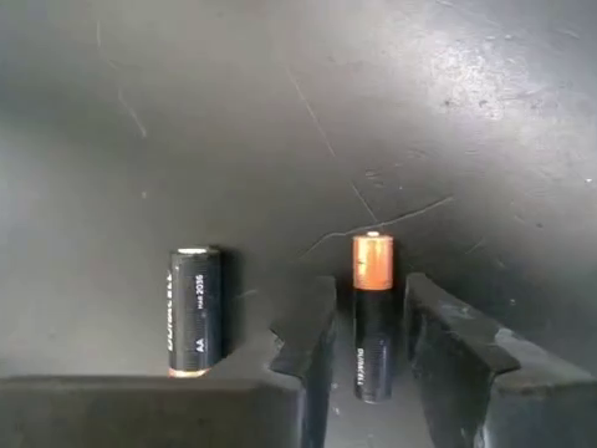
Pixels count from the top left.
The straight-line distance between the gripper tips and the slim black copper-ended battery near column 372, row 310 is 3.5 cm.
